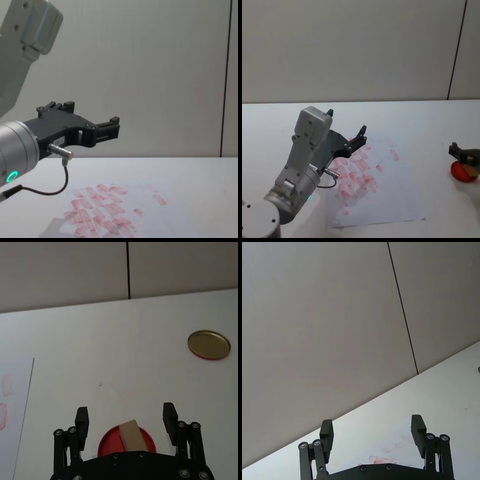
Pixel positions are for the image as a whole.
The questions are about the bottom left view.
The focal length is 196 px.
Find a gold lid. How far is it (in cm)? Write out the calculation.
Position in the image: (209, 344)
Edge pixels: (187, 345), (230, 345)
Apparent size = 230 - 187 = 43 px
Real size ≈ 6.7 cm
Distance = focal length * real size / apparent size = 196 * 6.7 / 43 = 30.5 cm
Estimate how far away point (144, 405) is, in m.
0.257
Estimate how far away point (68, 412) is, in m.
0.258
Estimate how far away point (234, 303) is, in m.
0.365
